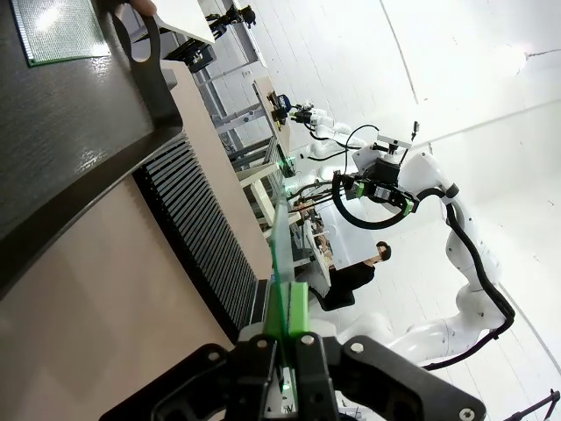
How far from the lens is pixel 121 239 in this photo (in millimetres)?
326

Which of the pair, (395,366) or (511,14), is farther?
(511,14)

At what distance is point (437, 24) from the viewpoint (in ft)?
11.03

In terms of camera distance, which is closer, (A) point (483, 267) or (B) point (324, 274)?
(A) point (483, 267)

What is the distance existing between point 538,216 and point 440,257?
167.5 centimetres

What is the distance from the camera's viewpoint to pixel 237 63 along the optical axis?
138.56 inches

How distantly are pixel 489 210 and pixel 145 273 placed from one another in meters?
5.08

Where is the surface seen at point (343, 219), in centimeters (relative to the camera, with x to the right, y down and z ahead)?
(51.9, 3.7, 260.6)

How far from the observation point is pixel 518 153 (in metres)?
4.01

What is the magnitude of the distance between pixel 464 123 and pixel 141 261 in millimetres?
4728

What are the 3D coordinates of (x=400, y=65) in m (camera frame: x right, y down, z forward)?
(1.565, -1.961, 3.652)

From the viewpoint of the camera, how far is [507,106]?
3726 mm

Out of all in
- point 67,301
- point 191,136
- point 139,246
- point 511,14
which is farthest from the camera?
point 511,14

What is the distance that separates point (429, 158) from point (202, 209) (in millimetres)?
568

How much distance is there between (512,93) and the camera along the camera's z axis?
3.63 metres

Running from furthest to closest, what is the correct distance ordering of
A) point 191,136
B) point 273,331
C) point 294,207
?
point 294,207 → point 191,136 → point 273,331

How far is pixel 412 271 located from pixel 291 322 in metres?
4.26

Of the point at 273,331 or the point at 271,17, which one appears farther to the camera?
the point at 271,17

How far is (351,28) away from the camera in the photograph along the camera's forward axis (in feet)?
11.46

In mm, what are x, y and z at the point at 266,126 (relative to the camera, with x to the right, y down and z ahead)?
(-165, -1062, 3723)

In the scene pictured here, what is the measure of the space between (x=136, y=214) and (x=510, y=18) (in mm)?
5371

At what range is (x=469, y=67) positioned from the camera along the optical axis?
11.677 feet

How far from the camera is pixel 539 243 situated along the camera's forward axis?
3074 millimetres
